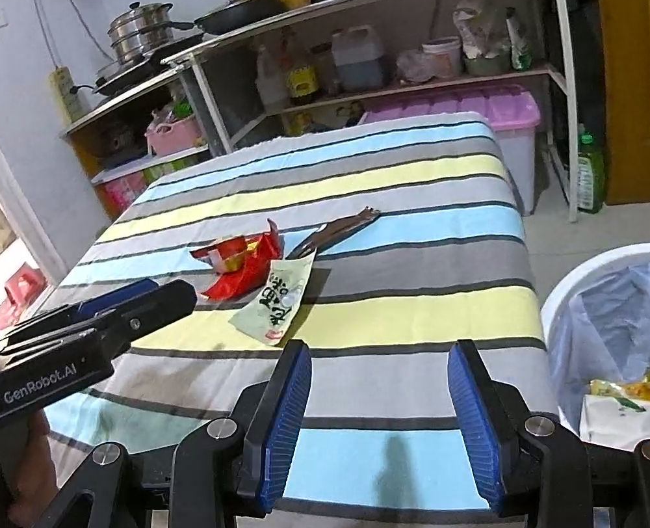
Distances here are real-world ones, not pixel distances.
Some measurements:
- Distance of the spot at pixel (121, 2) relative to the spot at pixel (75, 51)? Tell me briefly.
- I get 0.338 meters.
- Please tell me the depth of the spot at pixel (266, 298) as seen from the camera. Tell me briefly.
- Around 0.300 meters.
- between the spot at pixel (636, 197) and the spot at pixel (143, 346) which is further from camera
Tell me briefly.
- The spot at pixel (636, 197) is further.
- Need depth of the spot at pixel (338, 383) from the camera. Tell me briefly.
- That's 0.232 meters.
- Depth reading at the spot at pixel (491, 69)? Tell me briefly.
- I'd estimate 1.025 meters.
